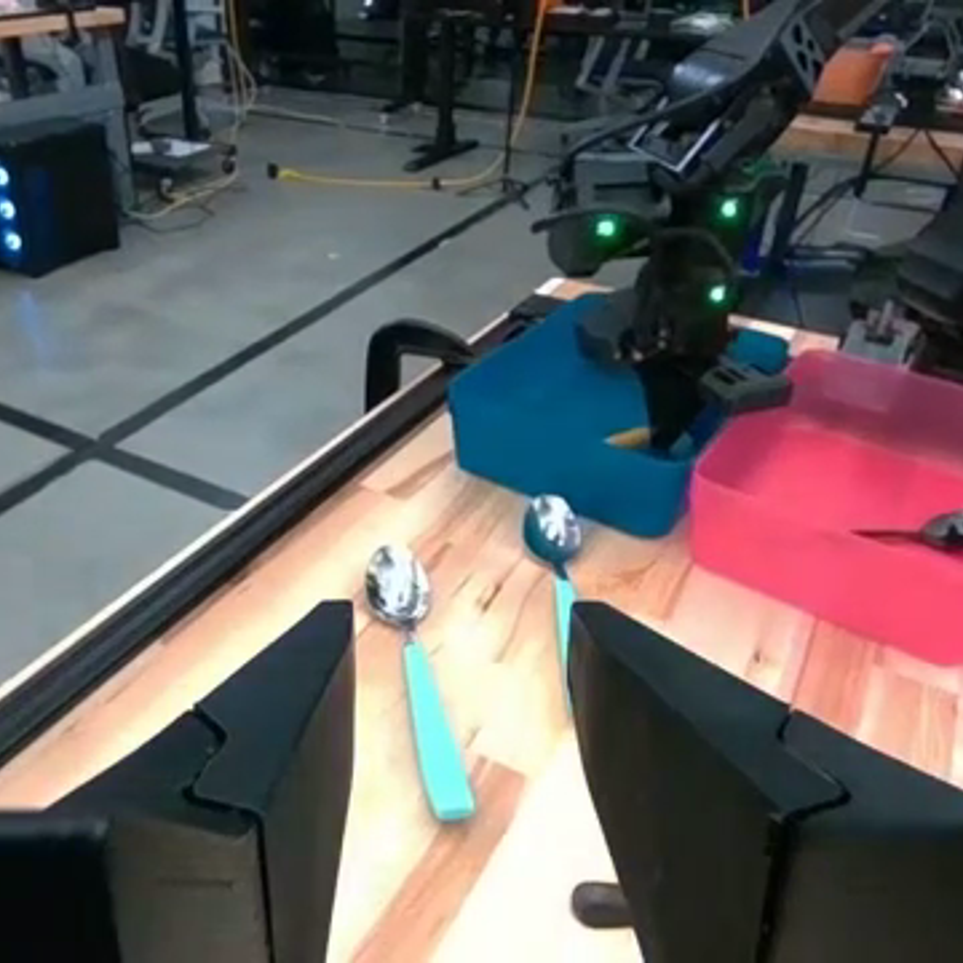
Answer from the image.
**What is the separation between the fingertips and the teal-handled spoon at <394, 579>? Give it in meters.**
0.417 meters

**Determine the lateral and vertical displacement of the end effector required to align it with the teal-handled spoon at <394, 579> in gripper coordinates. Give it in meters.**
0.005 meters to the left; 0.175 meters down

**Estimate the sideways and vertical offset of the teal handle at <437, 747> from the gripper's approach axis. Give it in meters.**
0.015 meters to the right; 0.207 meters down

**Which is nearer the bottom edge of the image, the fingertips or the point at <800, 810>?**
the point at <800, 810>

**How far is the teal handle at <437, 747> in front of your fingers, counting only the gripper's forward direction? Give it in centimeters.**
25.8 centimeters

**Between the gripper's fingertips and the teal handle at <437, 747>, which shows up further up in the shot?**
the gripper's fingertips

